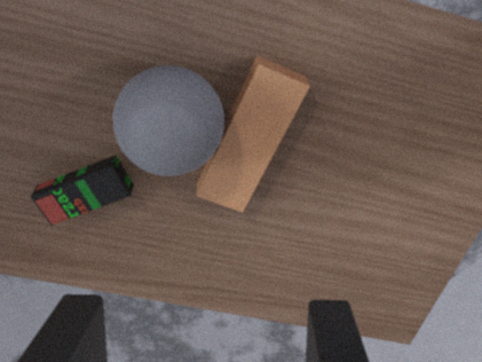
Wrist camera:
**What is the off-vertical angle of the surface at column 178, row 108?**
around 51 degrees

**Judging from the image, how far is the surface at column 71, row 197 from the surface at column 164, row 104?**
around 102 millimeters

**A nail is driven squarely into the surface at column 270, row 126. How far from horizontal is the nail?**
around 90 degrees

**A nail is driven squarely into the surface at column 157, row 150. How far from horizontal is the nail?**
around 81 degrees

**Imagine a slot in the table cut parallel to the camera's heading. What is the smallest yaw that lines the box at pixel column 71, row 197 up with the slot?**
around 71 degrees

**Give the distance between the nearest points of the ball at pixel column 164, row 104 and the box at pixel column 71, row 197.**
around 23 millimeters

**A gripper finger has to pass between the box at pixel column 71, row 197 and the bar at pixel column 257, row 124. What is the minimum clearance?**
around 39 millimeters

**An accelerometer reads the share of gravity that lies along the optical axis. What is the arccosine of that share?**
around 31 degrees

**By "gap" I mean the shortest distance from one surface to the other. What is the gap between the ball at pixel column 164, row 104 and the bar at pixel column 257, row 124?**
around 7 millimeters

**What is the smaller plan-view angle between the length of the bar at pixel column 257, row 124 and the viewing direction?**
around 27 degrees

